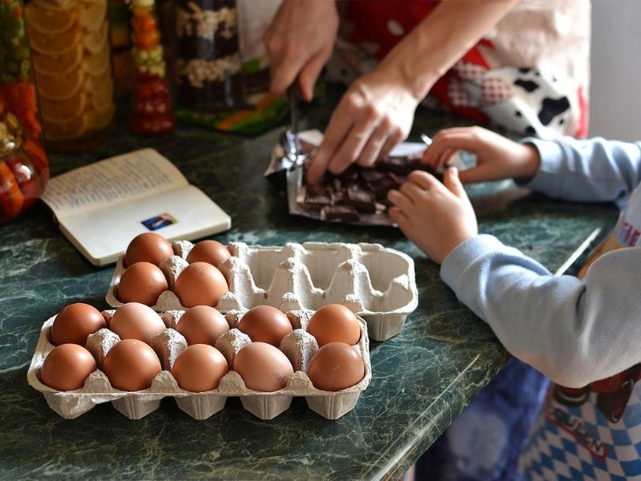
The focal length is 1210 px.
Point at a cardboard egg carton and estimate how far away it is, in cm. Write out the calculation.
Location: (207, 399)
Edge pixels: (27, 377), (371, 373)
Size in the image = √((371 - 27)² + (377 - 373)²) = 344 px
Physical size ≈ 25.4 cm
Depth = focal length · physical size / size in the image = 1210 · 25.4 / 344 = 89.3 cm
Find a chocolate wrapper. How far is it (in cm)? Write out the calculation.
Location: (350, 183)
Edge pixels: (288, 191), (462, 166)
Size in the image = √((462 - 288)² + (191 - 166)²) = 176 px
Physical size ≈ 16.9 cm
Depth = focal length · physical size / size in the image = 1210 · 16.9 / 176 = 116.2 cm
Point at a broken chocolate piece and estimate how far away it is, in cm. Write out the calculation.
Location: (340, 213)
Edge pixels: (320, 212), (359, 216)
Size in the image = √((359 - 320)² + (216 - 212)²) = 39 px
Physical size ≈ 3.6 cm
Depth = focal length · physical size / size in the image = 1210 · 3.6 / 39 = 111.7 cm
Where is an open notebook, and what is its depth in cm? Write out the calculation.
Location: (129, 204)
Edge pixels: (42, 200), (228, 216)
Size in the image = √((228 - 42)² + (216 - 200)²) = 187 px
Physical size ≈ 17.7 cm
Depth = focal length · physical size / size in the image = 1210 · 17.7 / 187 = 114.5 cm
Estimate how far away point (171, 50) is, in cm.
131.9
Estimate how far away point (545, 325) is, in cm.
95.3
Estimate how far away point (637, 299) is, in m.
0.922
